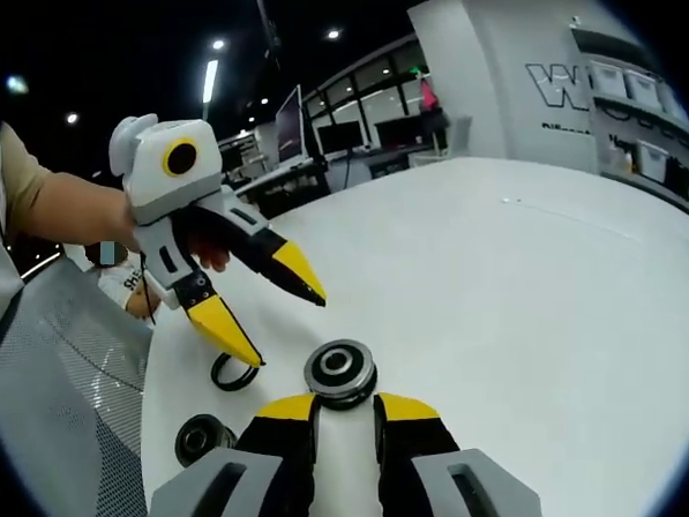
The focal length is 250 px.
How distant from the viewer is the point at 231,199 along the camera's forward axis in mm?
184

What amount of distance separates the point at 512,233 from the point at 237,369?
1.099 feet

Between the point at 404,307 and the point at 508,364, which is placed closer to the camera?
the point at 508,364

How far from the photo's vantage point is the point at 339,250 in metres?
0.32

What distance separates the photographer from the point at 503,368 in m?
0.11

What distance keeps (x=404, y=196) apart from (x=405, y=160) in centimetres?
186.0

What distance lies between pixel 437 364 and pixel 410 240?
0.625ft

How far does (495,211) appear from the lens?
0.33m

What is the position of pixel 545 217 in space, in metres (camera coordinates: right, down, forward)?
(0.304, -0.068, 0.275)

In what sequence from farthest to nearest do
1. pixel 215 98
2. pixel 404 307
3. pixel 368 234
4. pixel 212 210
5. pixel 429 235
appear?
pixel 215 98, pixel 368 234, pixel 429 235, pixel 404 307, pixel 212 210

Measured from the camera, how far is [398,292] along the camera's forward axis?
212 mm

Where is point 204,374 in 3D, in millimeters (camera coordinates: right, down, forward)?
(-120, 97, 167)

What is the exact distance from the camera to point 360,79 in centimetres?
326.0

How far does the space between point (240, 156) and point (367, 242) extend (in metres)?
3.51

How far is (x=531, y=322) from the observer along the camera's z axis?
0.444 feet

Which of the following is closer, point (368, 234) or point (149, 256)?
point (149, 256)

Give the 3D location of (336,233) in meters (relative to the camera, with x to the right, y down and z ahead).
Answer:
(-0.013, -0.039, 0.386)

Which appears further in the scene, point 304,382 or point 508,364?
point 304,382

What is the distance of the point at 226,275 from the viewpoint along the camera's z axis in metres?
0.35

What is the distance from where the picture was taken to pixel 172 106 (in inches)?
94.01

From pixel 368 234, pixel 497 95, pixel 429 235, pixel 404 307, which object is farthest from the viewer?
pixel 497 95

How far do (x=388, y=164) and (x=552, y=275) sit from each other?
2130 millimetres

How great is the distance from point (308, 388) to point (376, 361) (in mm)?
48
